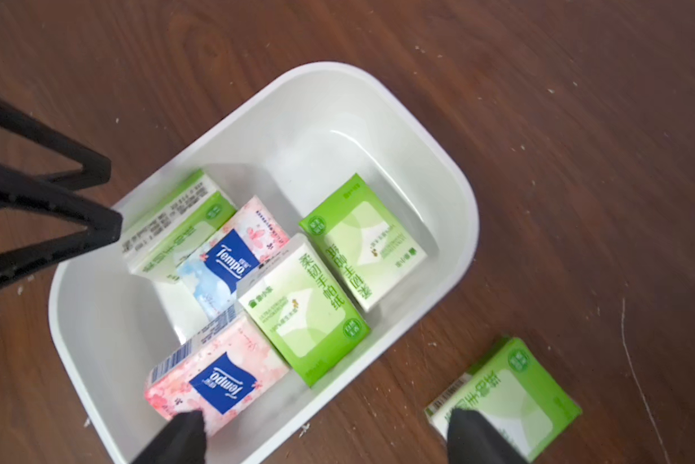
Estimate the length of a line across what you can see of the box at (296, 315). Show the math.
True size ~ 5.4 cm
Edge pixels: (269, 338), (337, 282)
Apparent size = sqrt((337 - 269)**2 + (338 - 282)**2) = 88 px
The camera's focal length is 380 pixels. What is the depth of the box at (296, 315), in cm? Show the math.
Distance from the camera = focal length * true size / apparent size = 380 * 5.4 / 88 = 23.3 cm
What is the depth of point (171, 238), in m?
0.249
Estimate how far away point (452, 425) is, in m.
0.092
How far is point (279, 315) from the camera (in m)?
0.236
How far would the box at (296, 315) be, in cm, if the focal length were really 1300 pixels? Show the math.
Distance from the camera = focal length * true size / apparent size = 1300 * 5.4 / 88 = 79.8 cm
